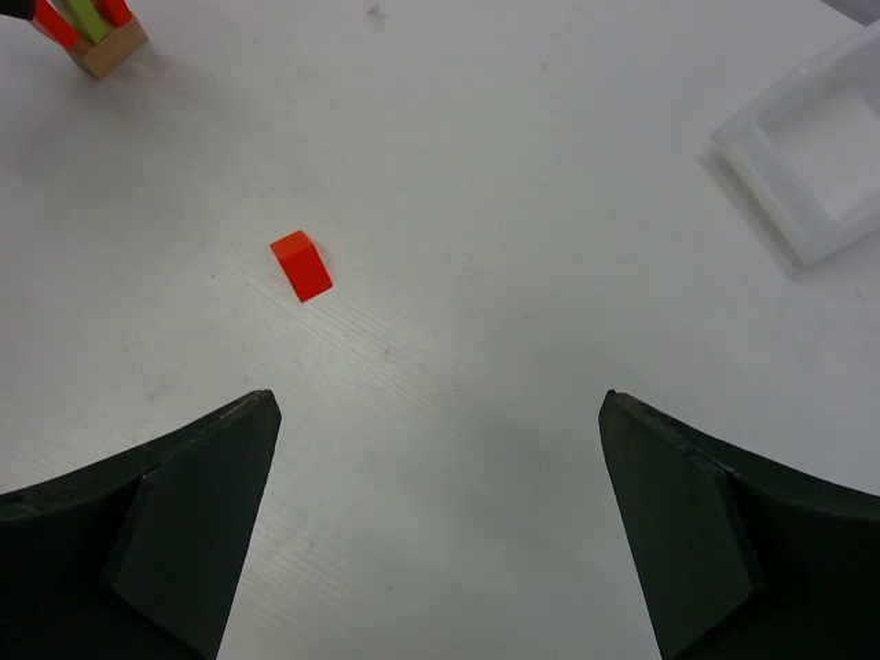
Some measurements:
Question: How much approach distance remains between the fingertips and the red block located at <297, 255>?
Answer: Something like 0.183 metres.

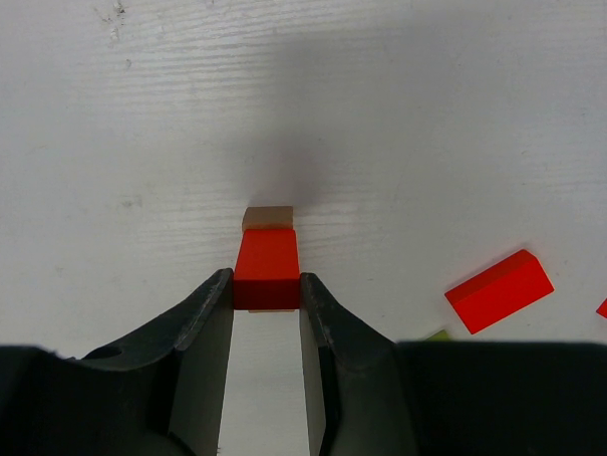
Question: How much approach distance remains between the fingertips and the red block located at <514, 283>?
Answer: Something like 0.031 metres.

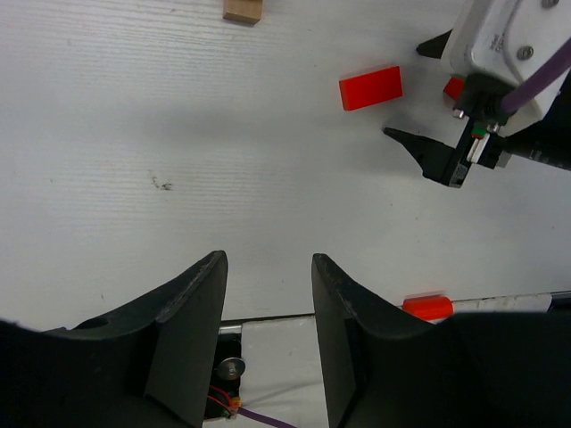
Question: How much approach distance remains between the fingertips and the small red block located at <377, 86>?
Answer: Something like 0.194 metres.

